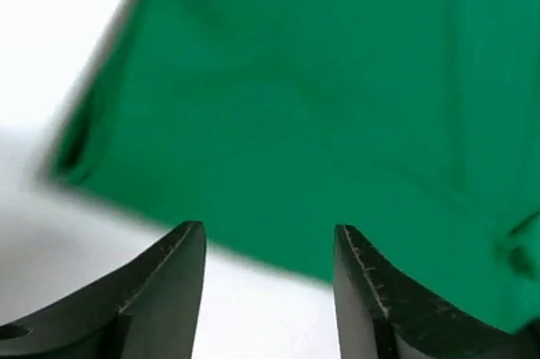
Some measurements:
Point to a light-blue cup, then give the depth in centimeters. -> Not in this picture
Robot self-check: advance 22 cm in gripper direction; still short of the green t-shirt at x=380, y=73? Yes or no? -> No
